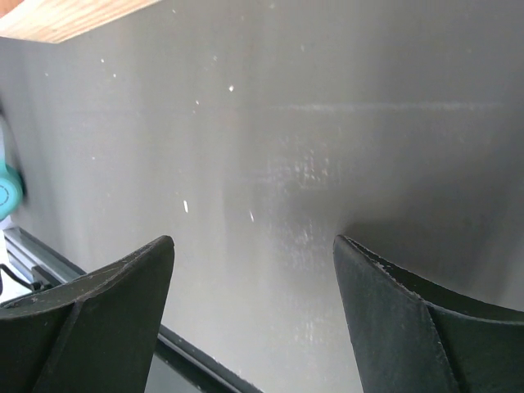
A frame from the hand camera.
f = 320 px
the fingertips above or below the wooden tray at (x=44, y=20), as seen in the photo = below
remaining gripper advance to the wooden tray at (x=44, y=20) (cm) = 17
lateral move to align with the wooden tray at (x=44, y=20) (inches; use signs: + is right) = -6
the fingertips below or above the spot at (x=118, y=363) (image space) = above
